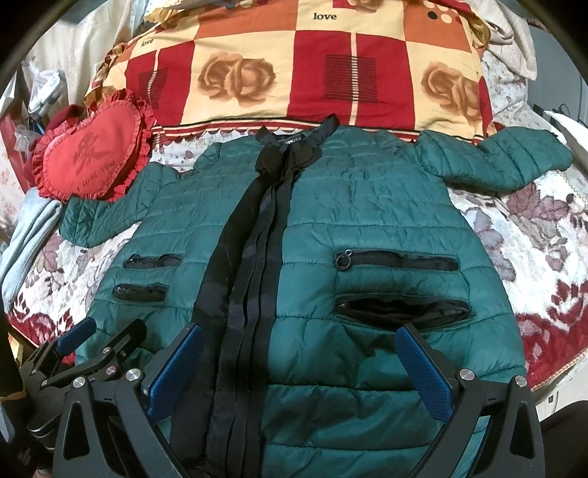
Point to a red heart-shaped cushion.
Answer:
(88, 158)

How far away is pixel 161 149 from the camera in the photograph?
0.478 metres

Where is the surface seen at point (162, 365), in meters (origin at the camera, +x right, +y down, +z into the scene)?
(-0.051, 0.040, 0.070)

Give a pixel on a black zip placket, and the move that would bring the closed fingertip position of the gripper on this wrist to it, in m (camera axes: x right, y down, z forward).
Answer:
(254, 257), offset (-0.039, -0.039, 0.072)

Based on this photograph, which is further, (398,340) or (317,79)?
(317,79)

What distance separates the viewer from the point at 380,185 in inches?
9.71

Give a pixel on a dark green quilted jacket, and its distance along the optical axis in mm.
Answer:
(368, 228), 199 mm

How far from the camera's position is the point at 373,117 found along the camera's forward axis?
397mm

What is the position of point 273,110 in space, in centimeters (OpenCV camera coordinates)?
(-4.9, -32.4, 41.1)

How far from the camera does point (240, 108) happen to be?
419 mm

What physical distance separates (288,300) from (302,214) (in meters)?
0.095

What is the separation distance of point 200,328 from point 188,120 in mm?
544

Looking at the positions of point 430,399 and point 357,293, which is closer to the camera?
point 430,399

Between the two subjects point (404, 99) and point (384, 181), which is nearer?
point (384, 181)

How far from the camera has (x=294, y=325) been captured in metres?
0.155

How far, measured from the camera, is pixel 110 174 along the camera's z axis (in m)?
0.424

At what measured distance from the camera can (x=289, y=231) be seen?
0.210m

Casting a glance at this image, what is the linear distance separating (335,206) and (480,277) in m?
0.157

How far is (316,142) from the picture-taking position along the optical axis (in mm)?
394

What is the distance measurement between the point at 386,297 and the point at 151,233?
11.58 inches
